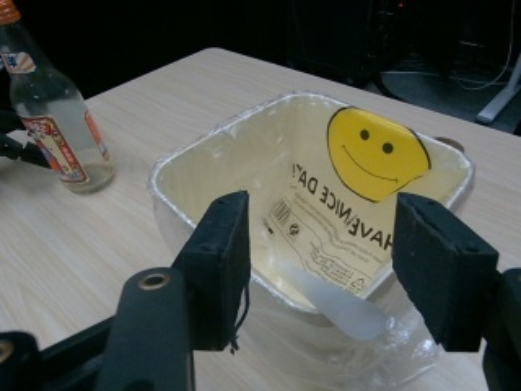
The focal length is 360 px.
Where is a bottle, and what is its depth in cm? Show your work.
Location: (48, 101)
Endpoints: (16, 108), (67, 77)
Size in pixels = sqrt((67 - 16)**2 + (108 - 77)**2) = 60 px
Real size ~ 5.8 cm
Depth = focal length * real size / size in pixels = 360 * 5.8 / 60 = 34.8 cm
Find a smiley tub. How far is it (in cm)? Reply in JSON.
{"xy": [321, 158], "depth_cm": 30.8}
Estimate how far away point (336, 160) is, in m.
0.296
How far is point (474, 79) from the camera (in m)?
1.916
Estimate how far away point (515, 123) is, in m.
1.610
